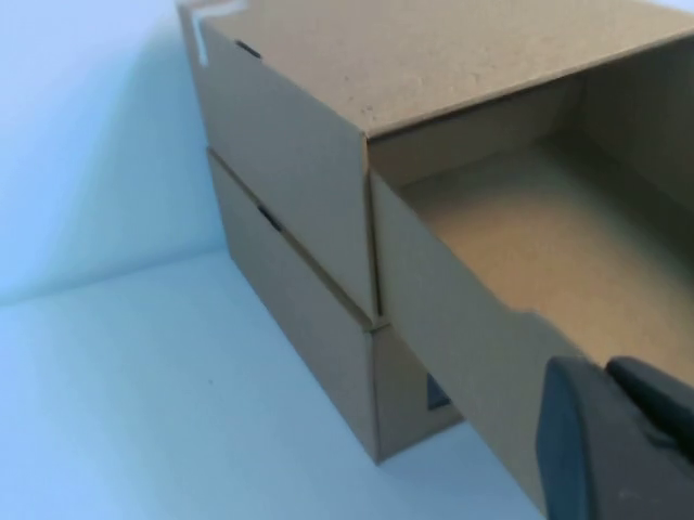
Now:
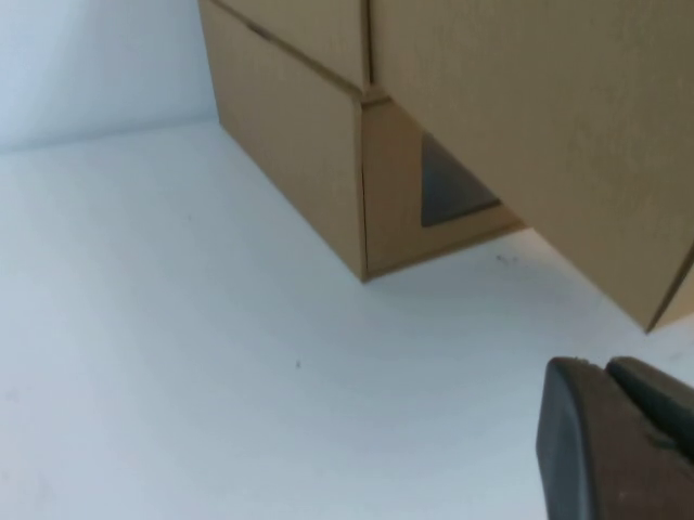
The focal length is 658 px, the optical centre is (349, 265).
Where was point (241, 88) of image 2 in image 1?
[252, 246]
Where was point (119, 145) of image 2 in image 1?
[135, 285]
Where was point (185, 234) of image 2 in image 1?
[206, 402]
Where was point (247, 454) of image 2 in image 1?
out of view
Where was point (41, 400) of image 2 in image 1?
out of view
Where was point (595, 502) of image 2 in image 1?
on the gripper
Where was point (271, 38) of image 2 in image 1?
[282, 230]
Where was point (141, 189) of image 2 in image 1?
[160, 342]
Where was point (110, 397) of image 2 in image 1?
out of view
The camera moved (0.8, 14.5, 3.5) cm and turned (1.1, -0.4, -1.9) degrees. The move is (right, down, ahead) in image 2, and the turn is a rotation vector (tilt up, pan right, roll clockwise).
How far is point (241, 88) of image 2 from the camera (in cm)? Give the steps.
Match in image 1: (252, 246)
Lens distortion: small
Corrected for the turn = (252, 246) rotated by (-1.1, 0.4, 1.9) degrees = (257, 256)
Shift in y = 256 - 88 = 168 px
Pixels from centre = 256 - 265 = -9 px
Depth = (focal length * move down - pixels from centre * move ahead) / shift = (658 * 14.5 - (-9) * 3.5) / 168 = (9541 - (-31.5)) / 168 = 9572.5 / 168 = 57.0 cm
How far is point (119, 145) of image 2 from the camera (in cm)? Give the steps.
Match in image 1: (135, 285)
Lens distortion: small
Corrected for the turn = (135, 285) rotated by (-1.1, 0.4, 1.9) degrees = (139, 291)
Shift in y = 291 - 145 = 146 px
Pixels from centre = 291 - 265 = 26 px
Depth = (focal length * move down - pixels from centre * move ahead) / shift = (658 * 14.5 - 26 * 3.5) / 146 = (9541 - 91) / 146 = 9450 / 146 = 64.7 cm
